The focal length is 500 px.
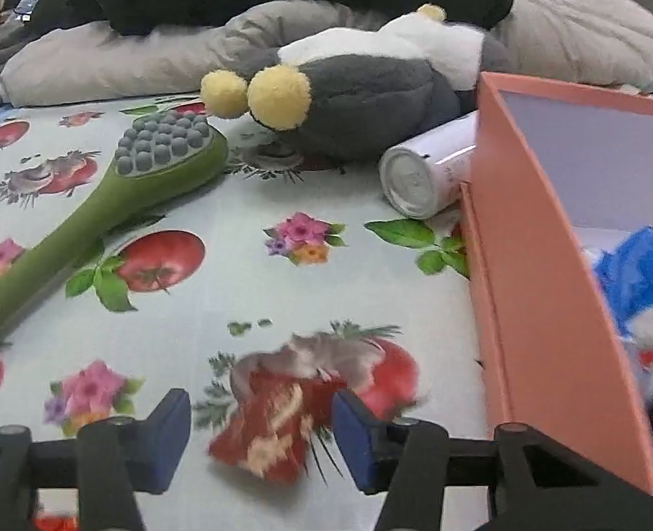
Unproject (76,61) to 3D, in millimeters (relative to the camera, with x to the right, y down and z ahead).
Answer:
(-348, -300, 597)

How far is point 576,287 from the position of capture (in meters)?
0.154

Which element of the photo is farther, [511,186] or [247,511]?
[511,186]

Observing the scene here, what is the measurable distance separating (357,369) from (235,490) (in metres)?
0.096

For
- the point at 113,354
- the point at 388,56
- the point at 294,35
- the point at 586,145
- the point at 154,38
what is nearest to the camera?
the point at 113,354

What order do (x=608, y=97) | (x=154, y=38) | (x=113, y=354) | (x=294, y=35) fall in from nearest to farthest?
(x=113, y=354), (x=608, y=97), (x=294, y=35), (x=154, y=38)

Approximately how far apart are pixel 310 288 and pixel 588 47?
1.993 ft

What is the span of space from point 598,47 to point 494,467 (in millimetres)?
755

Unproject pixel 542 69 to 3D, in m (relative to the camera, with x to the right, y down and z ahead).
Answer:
(0.312, -0.275, 0.611)

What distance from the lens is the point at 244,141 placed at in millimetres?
485

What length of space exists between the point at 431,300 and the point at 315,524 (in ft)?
0.541

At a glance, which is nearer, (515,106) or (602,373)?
(602,373)

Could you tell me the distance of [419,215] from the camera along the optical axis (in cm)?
37.5

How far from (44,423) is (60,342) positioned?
6.5cm

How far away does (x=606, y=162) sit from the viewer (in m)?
0.329

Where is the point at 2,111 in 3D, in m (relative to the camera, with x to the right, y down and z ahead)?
(-0.484, -0.243, 0.606)

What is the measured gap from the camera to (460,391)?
0.848 feet

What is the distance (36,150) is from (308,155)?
313 mm

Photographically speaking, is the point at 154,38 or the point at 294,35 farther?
the point at 154,38

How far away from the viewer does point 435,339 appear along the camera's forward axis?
0.289 meters

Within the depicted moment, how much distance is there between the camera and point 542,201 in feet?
0.635

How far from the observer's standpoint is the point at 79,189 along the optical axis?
42.1 centimetres

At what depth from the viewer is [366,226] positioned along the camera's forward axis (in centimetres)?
37.5
